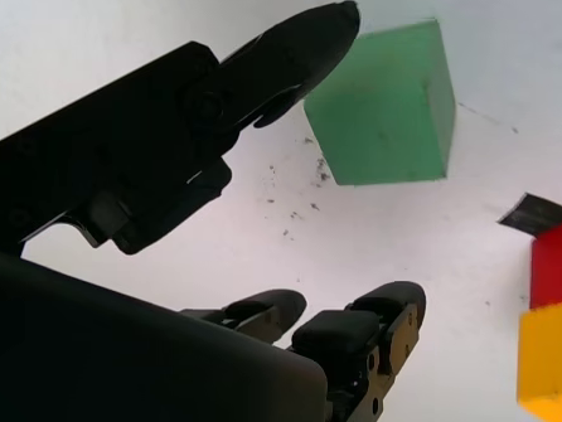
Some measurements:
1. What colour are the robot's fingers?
The robot's fingers are mostly black.
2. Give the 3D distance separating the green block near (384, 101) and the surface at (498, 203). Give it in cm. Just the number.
12.2
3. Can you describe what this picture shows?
Black robotic fingers reach over a white surface with a green block near the top and red and orange-yellow blocks at the right edge.
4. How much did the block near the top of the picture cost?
Can't tell from the photo.
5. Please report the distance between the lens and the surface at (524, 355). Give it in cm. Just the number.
24.0
